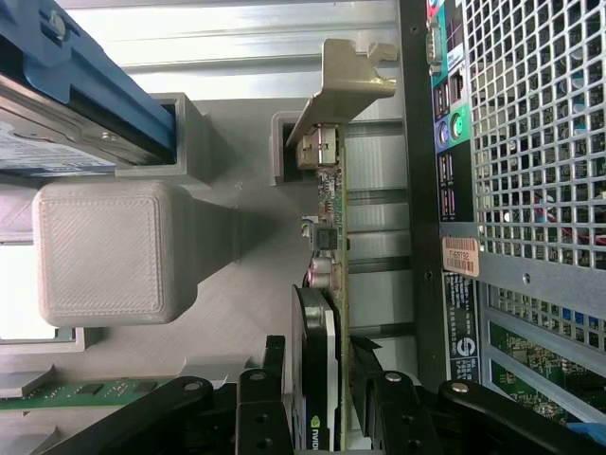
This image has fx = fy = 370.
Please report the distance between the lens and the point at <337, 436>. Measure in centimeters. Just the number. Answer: 13.8
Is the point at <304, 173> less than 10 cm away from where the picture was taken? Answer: No.
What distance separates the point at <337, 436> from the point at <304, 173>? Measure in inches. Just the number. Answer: 5.0
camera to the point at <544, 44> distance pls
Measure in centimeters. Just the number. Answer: 11.3
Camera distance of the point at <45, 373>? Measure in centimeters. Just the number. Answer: 20.4
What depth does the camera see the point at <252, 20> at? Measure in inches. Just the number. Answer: 8.5
